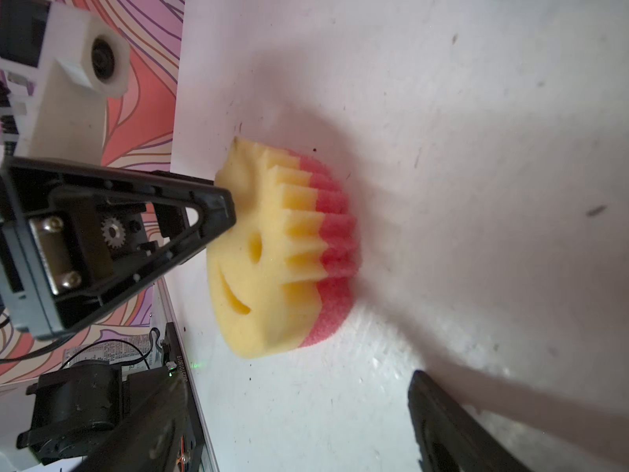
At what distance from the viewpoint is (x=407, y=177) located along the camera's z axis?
0.330 feet

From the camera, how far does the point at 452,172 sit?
0.290ft

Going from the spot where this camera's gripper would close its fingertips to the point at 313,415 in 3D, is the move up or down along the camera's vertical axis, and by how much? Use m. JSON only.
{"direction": "down", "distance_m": 0.041}

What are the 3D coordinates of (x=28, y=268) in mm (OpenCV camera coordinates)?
(-109, 11, 91)

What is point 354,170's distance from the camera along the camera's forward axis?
121 millimetres

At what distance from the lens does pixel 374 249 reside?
0.375 ft

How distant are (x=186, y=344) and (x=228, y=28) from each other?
359 mm

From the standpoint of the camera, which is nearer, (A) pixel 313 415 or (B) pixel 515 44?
(B) pixel 515 44

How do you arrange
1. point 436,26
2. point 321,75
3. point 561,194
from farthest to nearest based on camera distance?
point 321,75, point 436,26, point 561,194

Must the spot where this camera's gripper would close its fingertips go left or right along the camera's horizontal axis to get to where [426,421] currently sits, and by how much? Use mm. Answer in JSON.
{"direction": "right", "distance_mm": 44}

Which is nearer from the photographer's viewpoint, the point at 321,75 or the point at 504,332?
the point at 504,332

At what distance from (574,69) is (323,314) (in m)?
0.10

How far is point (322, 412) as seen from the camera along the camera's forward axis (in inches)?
5.50

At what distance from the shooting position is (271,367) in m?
0.18

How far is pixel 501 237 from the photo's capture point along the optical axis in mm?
80

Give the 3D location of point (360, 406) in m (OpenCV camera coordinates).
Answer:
(0.020, 0.071, 0.120)

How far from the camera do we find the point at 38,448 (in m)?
0.24

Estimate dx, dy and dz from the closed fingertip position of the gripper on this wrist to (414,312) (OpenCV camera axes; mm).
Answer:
(45, -24, 7)

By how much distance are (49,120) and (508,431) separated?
0.21m

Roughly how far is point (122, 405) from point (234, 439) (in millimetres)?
175

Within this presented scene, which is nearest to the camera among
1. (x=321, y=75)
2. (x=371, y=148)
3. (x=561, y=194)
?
(x=561, y=194)

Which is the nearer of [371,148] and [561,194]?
[561,194]

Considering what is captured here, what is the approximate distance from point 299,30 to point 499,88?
0.396 ft

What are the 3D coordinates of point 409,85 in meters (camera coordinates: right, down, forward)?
(0.034, -0.051, 0.099)

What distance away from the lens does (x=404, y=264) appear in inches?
4.08

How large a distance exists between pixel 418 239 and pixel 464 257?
0.02m

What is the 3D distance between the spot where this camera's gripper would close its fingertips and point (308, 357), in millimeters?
56
